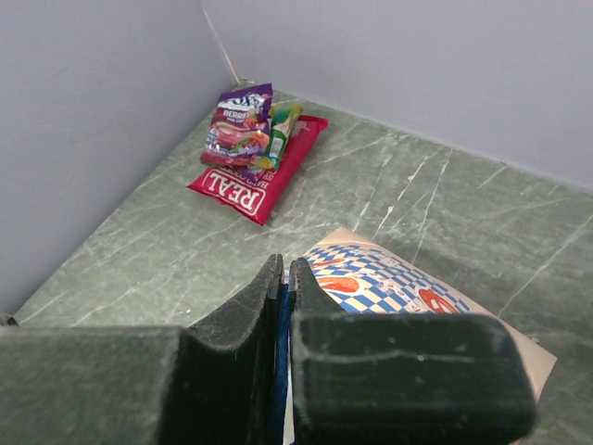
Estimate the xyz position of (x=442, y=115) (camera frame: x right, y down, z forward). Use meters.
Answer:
(0.238, -0.179, 0.622)

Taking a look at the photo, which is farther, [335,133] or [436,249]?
[335,133]

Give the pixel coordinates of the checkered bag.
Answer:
[398,283]

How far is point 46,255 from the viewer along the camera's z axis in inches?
28.43

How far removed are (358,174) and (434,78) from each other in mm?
201

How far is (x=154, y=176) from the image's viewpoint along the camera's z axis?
794mm

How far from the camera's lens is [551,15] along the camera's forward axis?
40.4cm

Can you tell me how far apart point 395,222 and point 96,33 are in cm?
61.5

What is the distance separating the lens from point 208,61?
0.845m

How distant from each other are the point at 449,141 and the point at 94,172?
0.695 metres

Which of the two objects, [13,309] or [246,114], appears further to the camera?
[13,309]

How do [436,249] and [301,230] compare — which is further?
[301,230]

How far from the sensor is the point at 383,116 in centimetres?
71.3

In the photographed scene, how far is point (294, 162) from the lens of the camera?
0.669m

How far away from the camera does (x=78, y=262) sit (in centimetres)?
71.8

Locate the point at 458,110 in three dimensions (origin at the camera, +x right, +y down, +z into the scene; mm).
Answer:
(253, -178, 592)

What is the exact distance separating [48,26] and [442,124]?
67.1 centimetres

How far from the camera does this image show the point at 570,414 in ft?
1.376
